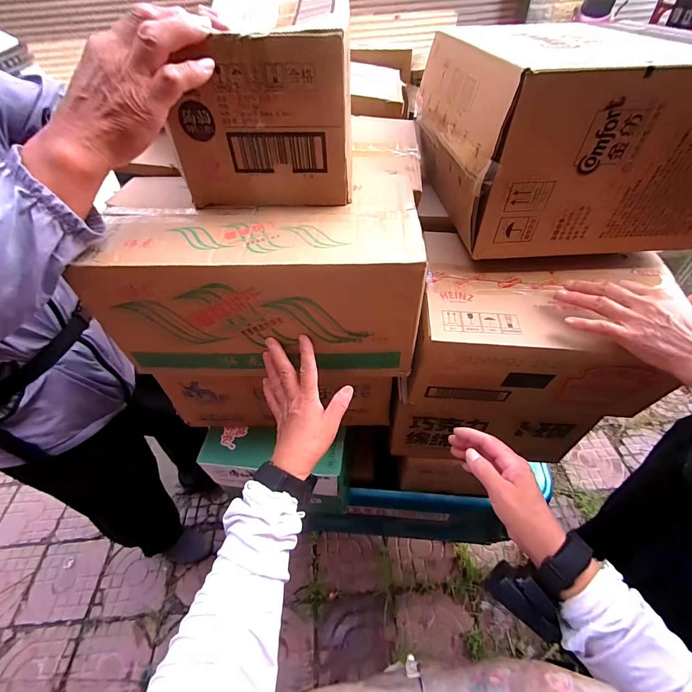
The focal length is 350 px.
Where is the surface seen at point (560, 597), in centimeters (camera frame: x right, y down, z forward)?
(20.8, 24.5, 33.9)

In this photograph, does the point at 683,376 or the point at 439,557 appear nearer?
the point at 683,376

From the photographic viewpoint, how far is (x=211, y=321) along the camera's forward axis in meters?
0.423

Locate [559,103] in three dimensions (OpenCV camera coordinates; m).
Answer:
(0.221, -0.252, 0.357)

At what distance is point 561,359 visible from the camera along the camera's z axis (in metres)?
0.456

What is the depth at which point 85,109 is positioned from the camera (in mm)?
315

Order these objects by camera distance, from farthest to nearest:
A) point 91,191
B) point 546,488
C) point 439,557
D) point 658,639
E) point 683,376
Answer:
point 439,557, point 546,488, point 683,376, point 91,191, point 658,639

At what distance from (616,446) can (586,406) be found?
47.22 inches

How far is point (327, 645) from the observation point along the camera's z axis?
108.3cm

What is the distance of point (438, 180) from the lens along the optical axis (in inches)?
23.83

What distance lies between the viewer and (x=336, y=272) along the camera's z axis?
369 millimetres

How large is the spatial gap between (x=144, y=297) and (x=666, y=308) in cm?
60.3

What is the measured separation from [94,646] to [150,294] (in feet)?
4.509

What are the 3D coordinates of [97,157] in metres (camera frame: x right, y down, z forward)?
(-0.238, -0.180, 0.331)

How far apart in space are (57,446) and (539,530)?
0.823 m

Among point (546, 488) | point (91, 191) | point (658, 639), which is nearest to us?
point (658, 639)

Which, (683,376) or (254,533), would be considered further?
(683,376)

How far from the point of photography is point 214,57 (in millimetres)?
331

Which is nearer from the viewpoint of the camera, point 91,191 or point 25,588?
point 91,191

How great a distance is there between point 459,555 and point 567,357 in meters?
1.025

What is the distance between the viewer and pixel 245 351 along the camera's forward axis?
0.461 metres

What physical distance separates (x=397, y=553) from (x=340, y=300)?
1150 millimetres

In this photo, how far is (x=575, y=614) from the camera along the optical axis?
323 millimetres
